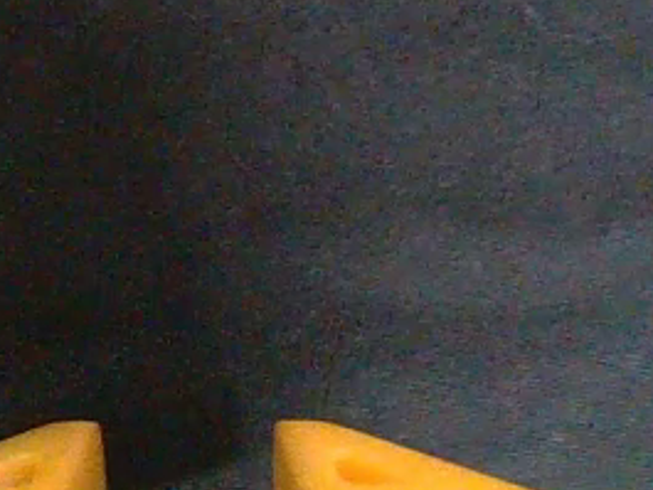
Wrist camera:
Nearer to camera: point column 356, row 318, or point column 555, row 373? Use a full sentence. Comparing how far point column 356, row 318 and point column 555, row 373 are from the camera, the nearer is point column 356, row 318.
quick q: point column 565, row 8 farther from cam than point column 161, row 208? Yes
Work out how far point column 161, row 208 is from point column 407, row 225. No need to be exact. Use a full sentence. The distance separating point column 161, row 208 and point column 407, row 225 is roughly 30 mm.
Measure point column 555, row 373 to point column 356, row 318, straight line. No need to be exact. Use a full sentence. Between point column 555, row 373 and point column 356, row 318, the distance is 35 mm.
